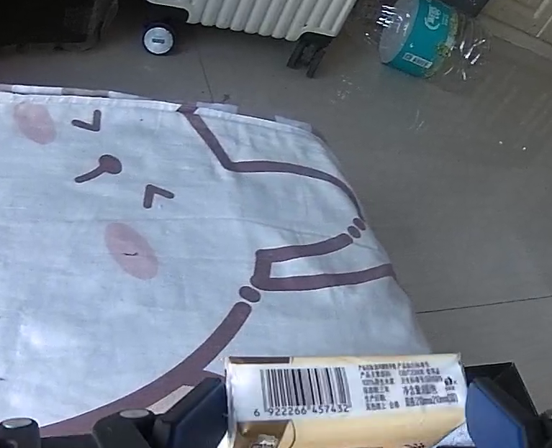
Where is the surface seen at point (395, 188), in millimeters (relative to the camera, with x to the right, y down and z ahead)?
(182, -56, 808)

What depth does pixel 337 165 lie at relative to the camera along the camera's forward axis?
489mm

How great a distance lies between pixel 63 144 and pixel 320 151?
22.9 cm

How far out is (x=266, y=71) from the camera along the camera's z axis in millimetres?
895

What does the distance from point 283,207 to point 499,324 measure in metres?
0.431

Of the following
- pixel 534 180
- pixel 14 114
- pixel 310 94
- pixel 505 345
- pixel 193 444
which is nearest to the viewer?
pixel 193 444

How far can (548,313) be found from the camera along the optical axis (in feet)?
2.452

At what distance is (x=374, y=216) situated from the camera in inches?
29.22

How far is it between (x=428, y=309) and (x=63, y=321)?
0.490 meters

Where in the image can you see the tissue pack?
(349, 411)

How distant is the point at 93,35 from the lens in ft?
2.411

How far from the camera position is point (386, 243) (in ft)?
2.337

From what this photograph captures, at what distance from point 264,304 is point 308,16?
0.650 metres

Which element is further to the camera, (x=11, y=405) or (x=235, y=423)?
(x=11, y=405)

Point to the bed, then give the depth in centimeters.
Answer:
[47, 242], 32.1 centimeters

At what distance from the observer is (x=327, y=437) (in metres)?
0.128

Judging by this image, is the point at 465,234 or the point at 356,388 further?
the point at 465,234

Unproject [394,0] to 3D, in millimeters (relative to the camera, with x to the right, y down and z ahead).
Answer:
(241, -487, 1067)

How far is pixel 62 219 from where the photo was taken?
1.108 feet
